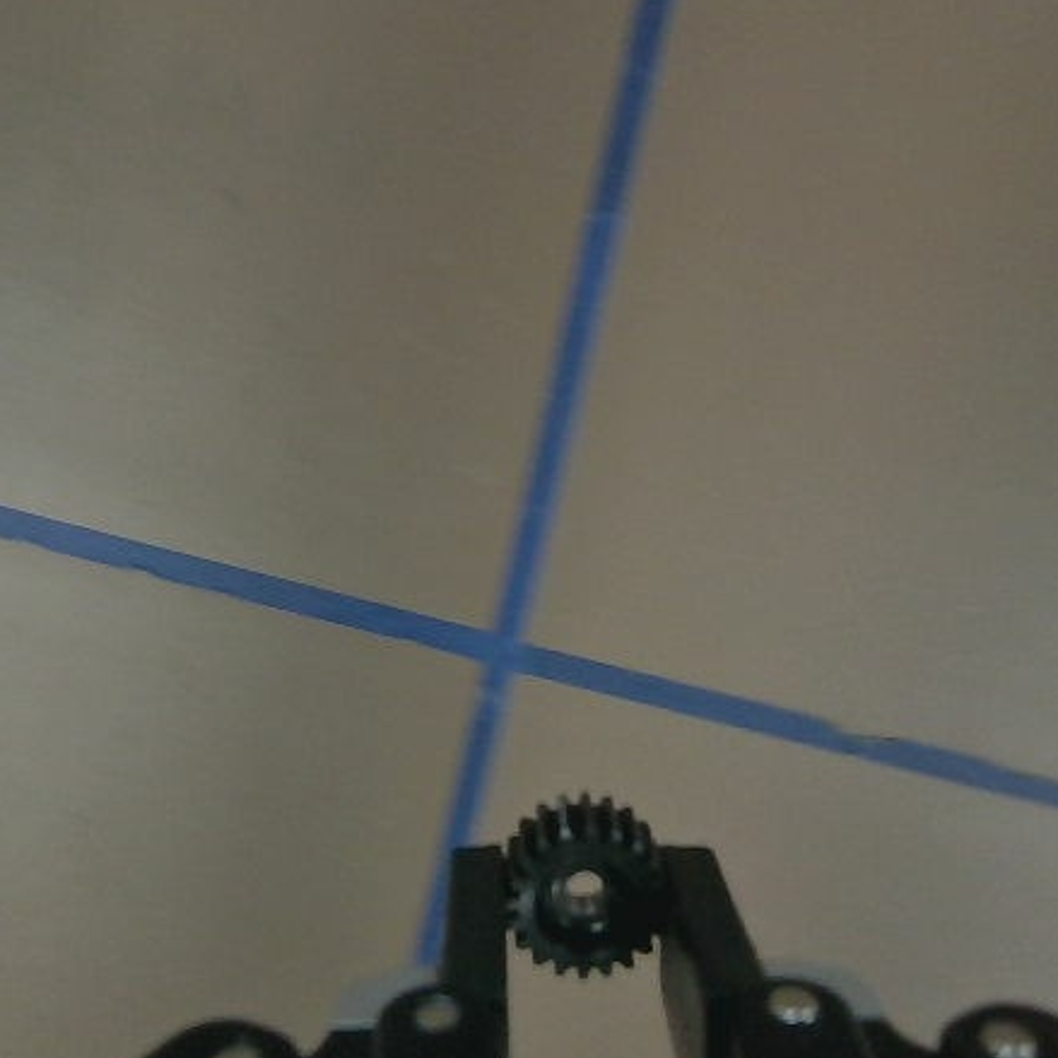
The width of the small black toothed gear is 19 millimetres.
